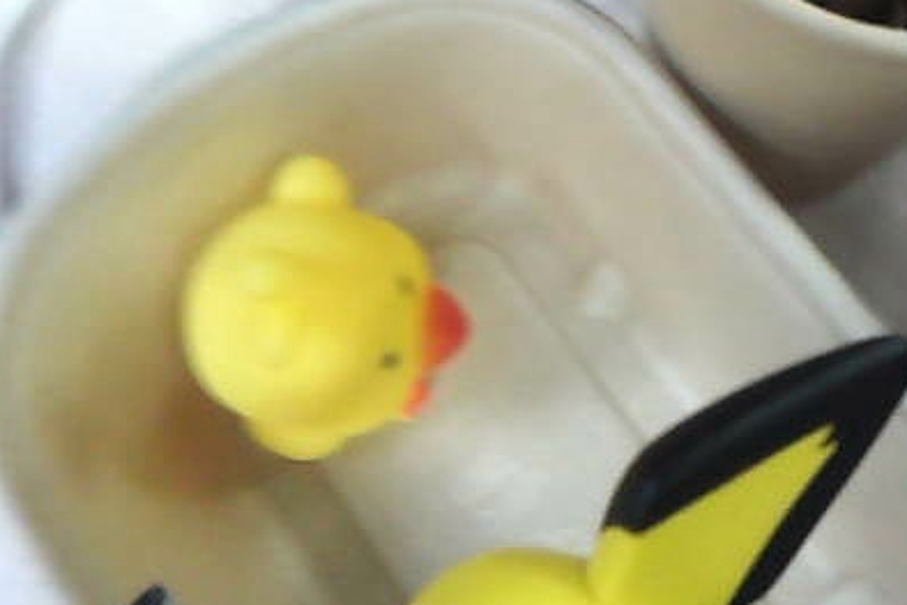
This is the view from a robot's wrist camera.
Operator: Someone sees this photo reflected in a mirror. Which half, left or right, should they look at to find the yellow duck?
Robot: right
Operator: Where would you grab the yellow duck, its right or left side, to pull it in toward the middle of the image?
Robot: right
